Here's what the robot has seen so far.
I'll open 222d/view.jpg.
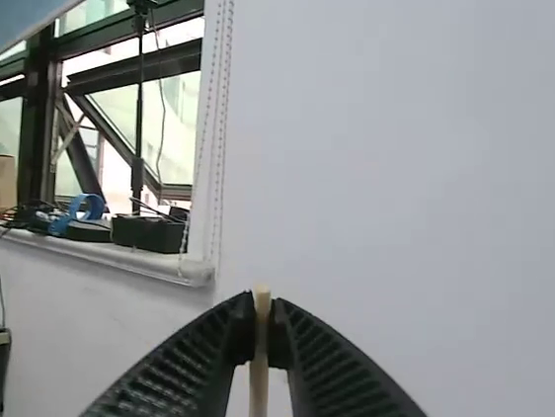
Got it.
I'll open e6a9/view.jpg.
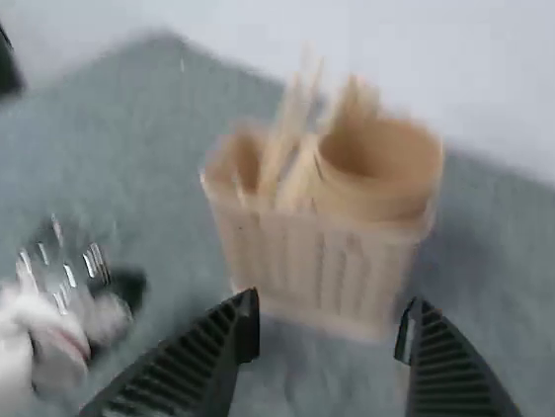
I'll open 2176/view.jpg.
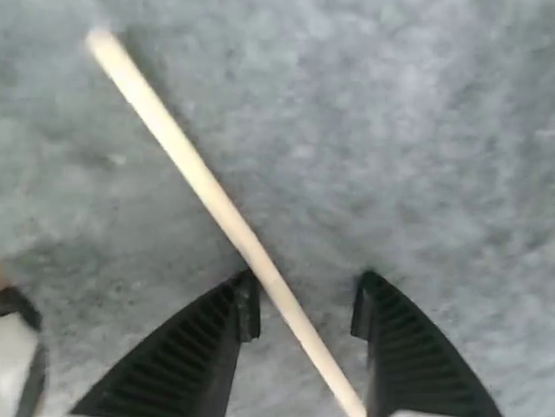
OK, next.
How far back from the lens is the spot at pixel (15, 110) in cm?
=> 11
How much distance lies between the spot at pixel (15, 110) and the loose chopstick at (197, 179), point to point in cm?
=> 4
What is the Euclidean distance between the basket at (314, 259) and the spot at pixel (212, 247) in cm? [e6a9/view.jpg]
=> 15
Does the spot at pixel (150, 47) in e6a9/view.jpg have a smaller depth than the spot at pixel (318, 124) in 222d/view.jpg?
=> no
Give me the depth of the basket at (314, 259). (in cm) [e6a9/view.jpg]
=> 35
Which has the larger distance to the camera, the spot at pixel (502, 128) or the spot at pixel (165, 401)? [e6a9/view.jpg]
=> spot at pixel (502, 128)
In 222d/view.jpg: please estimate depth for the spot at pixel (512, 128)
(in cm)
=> 41
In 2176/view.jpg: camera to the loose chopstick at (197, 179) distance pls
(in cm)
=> 11
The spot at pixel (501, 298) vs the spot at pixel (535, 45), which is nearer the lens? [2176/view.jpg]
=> spot at pixel (535, 45)
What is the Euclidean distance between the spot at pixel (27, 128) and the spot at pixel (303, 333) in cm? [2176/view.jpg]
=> 9
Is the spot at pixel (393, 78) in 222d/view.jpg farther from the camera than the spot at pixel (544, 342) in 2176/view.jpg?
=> yes
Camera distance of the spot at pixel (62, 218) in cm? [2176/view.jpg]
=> 12
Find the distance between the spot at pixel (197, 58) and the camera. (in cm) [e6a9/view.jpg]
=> 71
